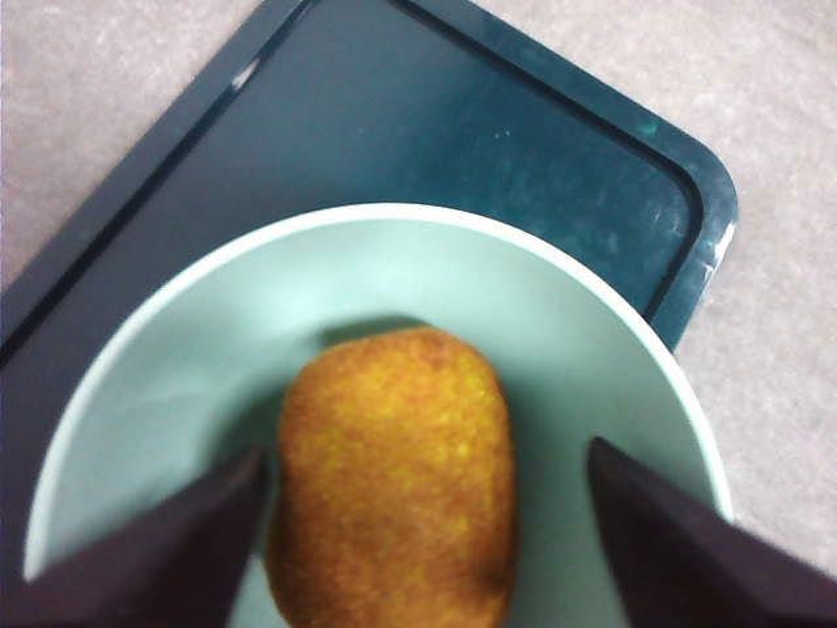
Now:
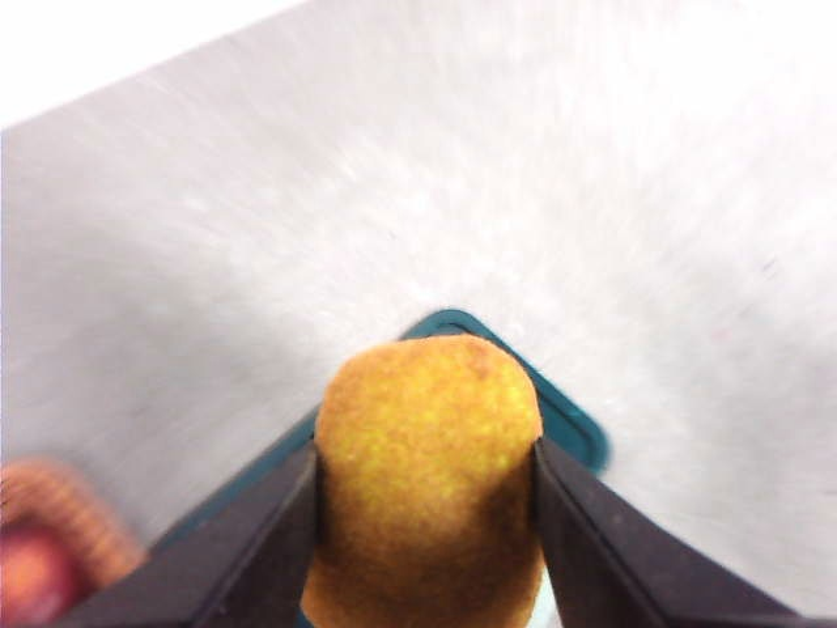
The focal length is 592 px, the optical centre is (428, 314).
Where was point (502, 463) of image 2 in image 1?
moved
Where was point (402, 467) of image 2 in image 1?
moved
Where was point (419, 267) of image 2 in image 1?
out of view
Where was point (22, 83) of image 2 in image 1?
out of view
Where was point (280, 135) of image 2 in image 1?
out of view
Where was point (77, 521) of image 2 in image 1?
out of view
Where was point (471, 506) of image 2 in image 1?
moved
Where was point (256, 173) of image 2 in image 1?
out of view
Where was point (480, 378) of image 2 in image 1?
moved
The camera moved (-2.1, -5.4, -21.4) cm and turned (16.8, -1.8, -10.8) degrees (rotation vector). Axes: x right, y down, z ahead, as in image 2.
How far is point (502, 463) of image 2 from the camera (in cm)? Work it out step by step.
In image 1: it moved, so can't triangulate
Depth by eye ≈ 10.9 cm
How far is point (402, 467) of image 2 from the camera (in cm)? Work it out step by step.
In image 1: it moved, so can't triangulate
Depth by eye ≈ 10.7 cm
